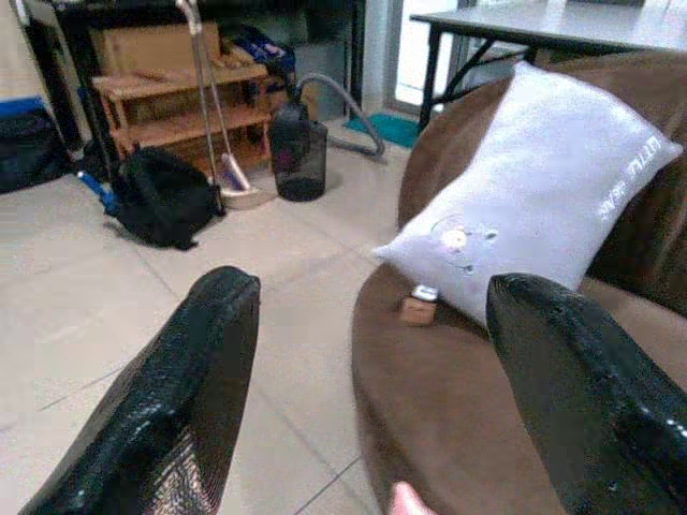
**Question:** What's the depth to the small brown block at (419,310)?
**Answer:** The camera is 24.5 in from the small brown block at (419,310).

**Question:** From the camera, how far is point (349,468)?
**Answer:** About 34.2 in from the camera.

**Question:** point (437,45) vs point (441,171), which is further away
**Answer:** Farther: point (437,45)

**Question:** Depth reading at point (546,179)?
**Answer:** 22.9 in.

